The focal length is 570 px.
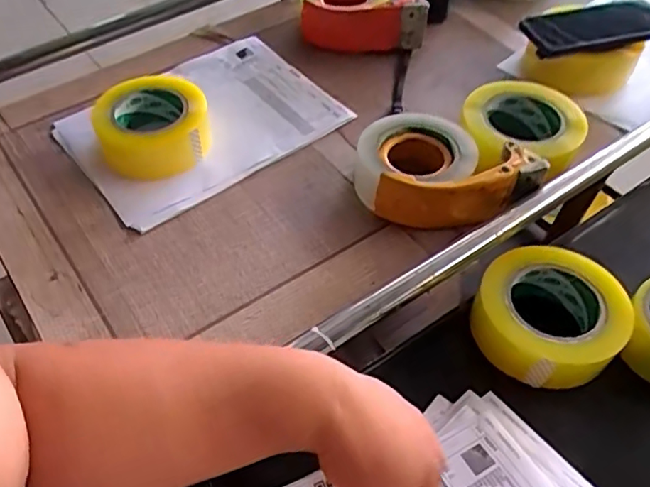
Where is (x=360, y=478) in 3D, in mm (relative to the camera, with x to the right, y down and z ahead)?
(22, 147, 350)

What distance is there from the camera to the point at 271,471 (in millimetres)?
447

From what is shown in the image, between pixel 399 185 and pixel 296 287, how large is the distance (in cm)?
13.5

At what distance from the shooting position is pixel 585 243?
0.634 metres

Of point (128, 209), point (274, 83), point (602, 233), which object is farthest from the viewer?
point (274, 83)

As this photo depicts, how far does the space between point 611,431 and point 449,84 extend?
0.435 metres

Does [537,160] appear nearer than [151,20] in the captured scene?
Yes

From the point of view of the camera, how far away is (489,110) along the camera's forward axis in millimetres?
648

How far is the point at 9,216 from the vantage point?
0.580 metres

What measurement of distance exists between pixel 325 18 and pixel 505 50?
9.56 inches

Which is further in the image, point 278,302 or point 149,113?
point 149,113

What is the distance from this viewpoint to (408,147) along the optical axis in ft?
2.019

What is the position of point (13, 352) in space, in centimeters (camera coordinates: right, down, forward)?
(-19.4, 6.8, 33.5)

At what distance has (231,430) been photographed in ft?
1.071

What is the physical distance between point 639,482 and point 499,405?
11.4cm

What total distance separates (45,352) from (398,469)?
233 millimetres

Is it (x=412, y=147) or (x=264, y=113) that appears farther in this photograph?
(x=264, y=113)

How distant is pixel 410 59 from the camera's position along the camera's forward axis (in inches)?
30.57

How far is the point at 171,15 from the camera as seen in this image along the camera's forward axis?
0.776 meters

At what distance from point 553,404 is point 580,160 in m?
0.250

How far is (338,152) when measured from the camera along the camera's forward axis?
2.119 ft

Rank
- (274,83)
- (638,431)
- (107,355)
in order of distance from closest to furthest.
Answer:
(107,355)
(638,431)
(274,83)

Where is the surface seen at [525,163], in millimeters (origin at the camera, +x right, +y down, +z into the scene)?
(188, -75, 569)
